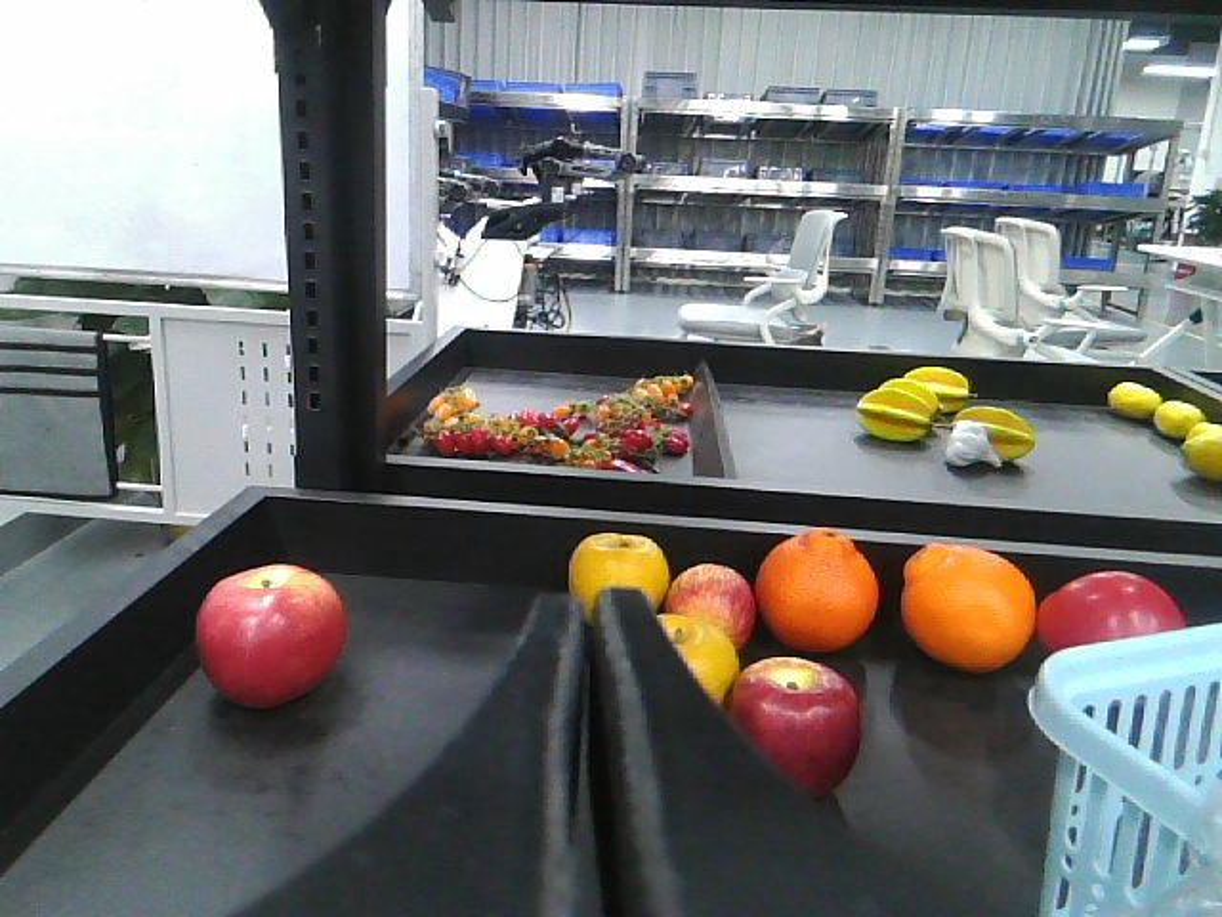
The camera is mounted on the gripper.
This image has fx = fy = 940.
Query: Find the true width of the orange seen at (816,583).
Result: 9.2 centimetres.
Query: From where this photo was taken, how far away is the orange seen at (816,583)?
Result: 71.9 centimetres.
